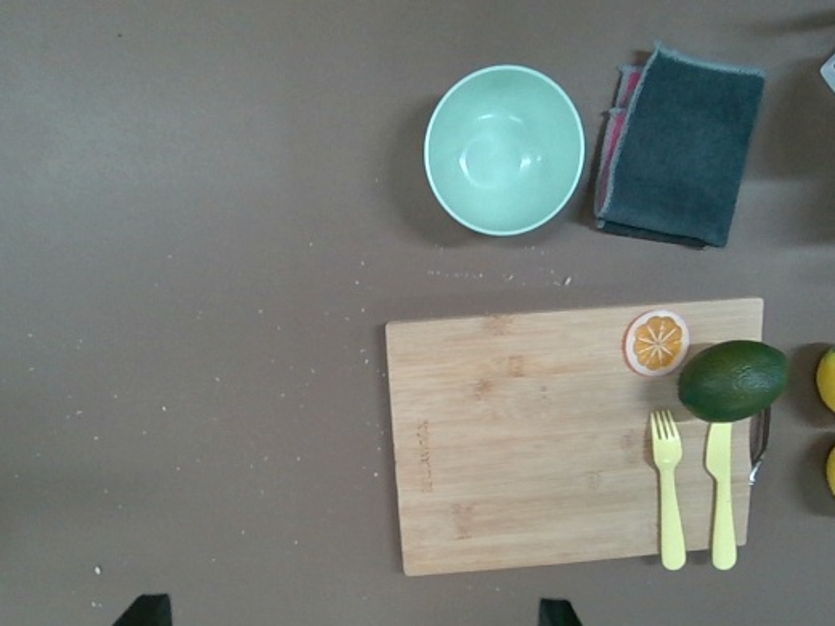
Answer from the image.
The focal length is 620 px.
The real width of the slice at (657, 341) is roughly 5.5 cm.
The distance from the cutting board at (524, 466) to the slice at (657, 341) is 15.9 cm.
